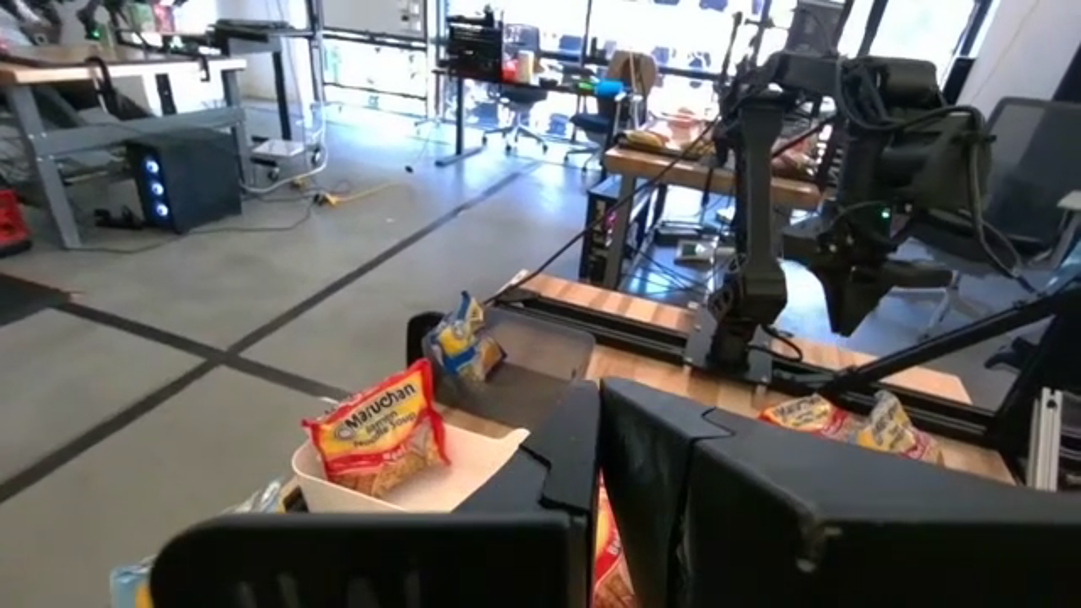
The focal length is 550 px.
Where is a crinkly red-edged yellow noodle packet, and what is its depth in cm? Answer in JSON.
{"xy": [377, 438], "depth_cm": 52.4}
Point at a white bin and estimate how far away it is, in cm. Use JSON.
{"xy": [441, 487], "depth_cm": 56.7}
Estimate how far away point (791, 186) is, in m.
1.897
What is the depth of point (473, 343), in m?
0.687
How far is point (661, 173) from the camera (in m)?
2.000
